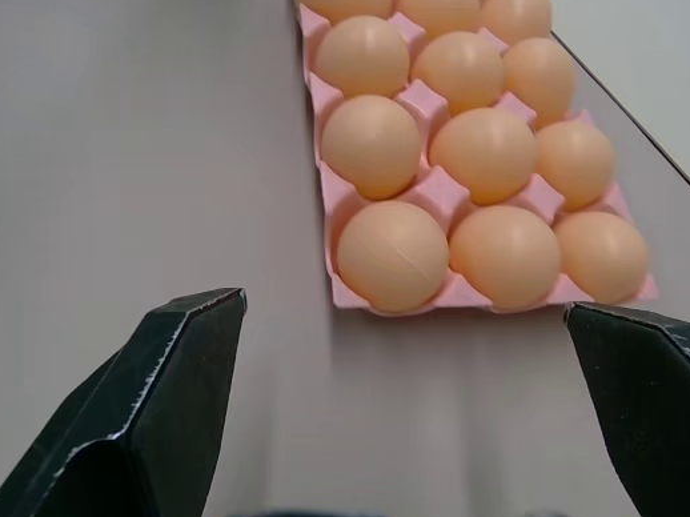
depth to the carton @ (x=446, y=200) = 20 cm
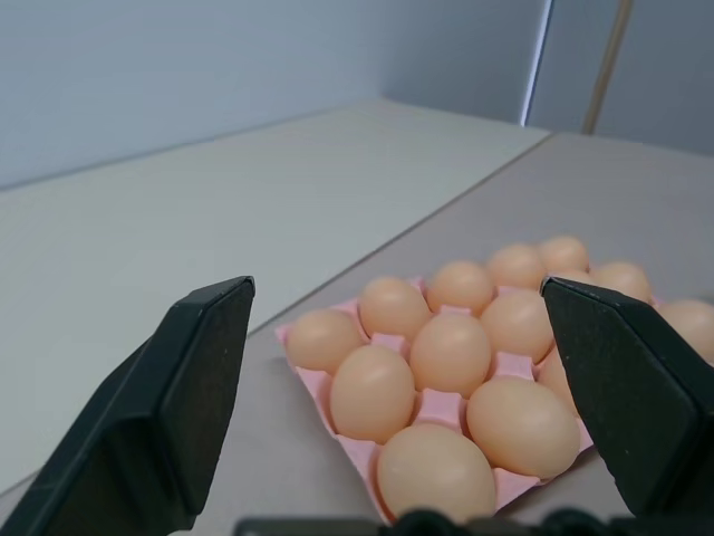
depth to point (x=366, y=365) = 19 cm
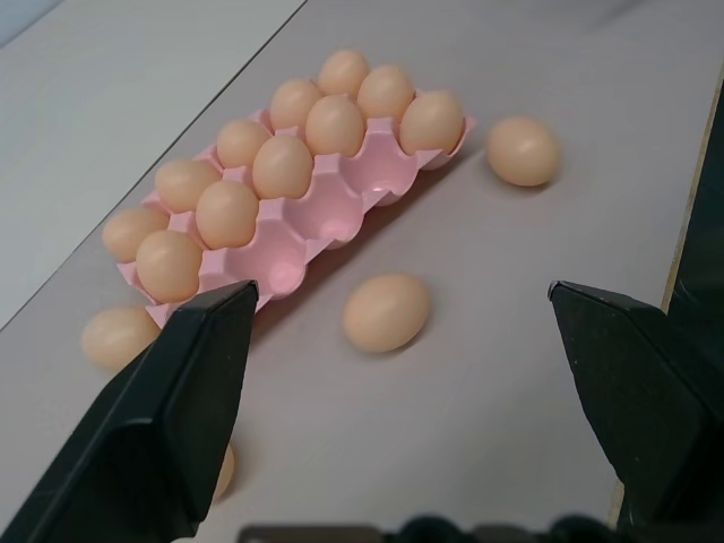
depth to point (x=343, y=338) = 25 cm
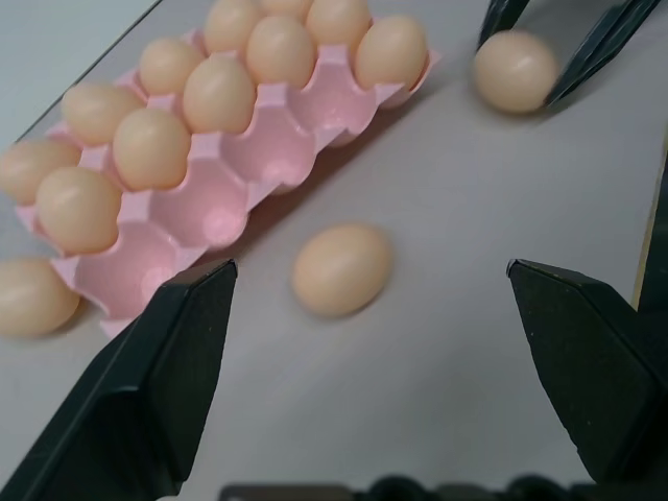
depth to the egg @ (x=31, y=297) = 18 cm
